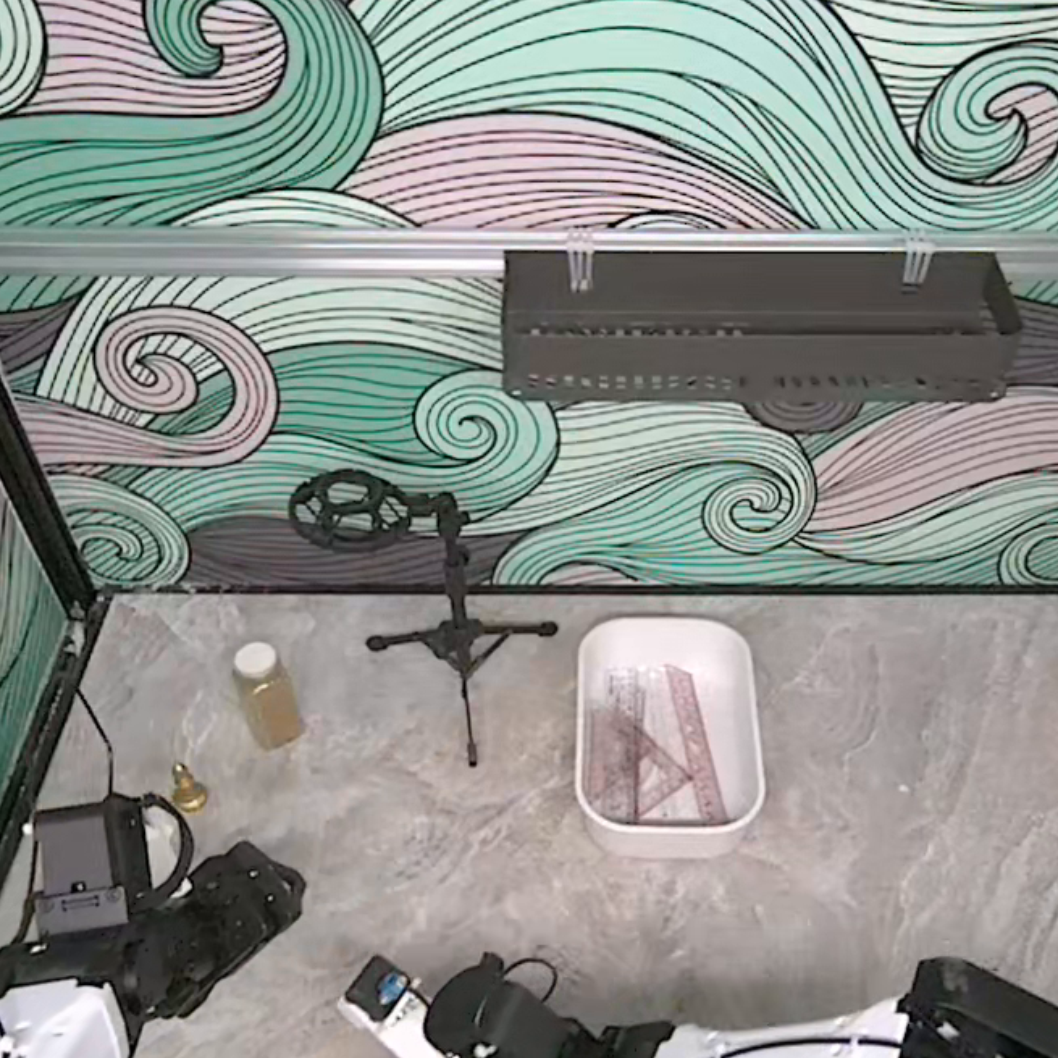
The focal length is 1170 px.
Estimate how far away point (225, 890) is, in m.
0.779
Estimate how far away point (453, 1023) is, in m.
0.690
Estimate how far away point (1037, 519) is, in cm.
121.9
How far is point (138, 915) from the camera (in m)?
0.721
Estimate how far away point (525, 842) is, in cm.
104.1
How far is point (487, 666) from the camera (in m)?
1.163
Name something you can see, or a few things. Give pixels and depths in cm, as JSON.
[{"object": "long pink ruler", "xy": [701, 761], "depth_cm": 108.6}, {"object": "white plastic storage box", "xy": [669, 719], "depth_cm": 112.4}, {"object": "black tripod headphone stand", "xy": [361, 509], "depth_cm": 94.3}, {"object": "spice jar with white lid", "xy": [277, 714], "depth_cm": 108.5}]
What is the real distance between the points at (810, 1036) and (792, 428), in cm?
71.5
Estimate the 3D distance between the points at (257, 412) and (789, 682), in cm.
57.7
